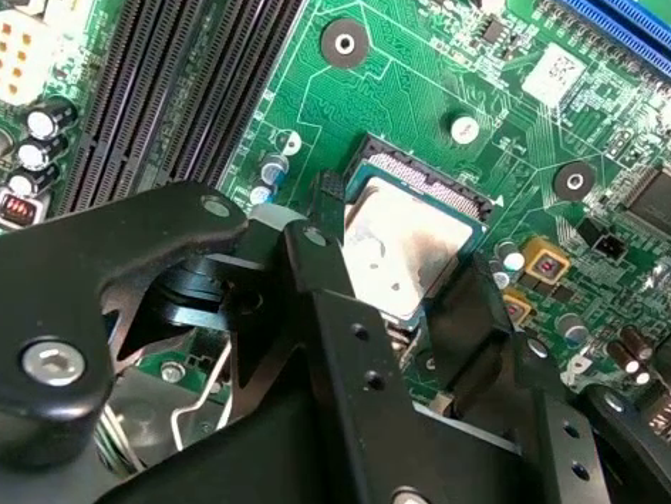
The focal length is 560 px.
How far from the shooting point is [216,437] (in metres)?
0.069

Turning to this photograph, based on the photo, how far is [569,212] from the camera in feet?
0.534

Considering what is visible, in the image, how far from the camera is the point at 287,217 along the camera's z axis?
133 millimetres

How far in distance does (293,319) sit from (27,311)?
4.0cm

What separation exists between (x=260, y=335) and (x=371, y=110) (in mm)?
71

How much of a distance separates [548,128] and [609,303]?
0.065 m

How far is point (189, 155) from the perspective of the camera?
15.1 cm

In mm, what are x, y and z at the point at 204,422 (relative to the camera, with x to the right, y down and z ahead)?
(-47, 61, 200)

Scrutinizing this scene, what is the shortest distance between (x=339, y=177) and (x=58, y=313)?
0.092 metres

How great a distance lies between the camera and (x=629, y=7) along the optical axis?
127 millimetres

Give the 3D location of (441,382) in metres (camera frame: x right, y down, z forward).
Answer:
(0.026, 0.032, 0.135)

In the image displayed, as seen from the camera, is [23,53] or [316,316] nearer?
[316,316]

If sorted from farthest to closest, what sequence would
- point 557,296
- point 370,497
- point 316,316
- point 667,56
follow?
point 557,296
point 667,56
point 316,316
point 370,497

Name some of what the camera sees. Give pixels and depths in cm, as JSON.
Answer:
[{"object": "green motherboard", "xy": [481, 66], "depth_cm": 14.4}, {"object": "cpu", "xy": [401, 242], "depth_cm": 15.0}, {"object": "open socket", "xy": [412, 165], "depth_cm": 15.4}]

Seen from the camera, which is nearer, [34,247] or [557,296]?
[34,247]

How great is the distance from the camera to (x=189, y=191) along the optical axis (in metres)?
0.109

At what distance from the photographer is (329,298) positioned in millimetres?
93

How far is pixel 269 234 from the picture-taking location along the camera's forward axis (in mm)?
121
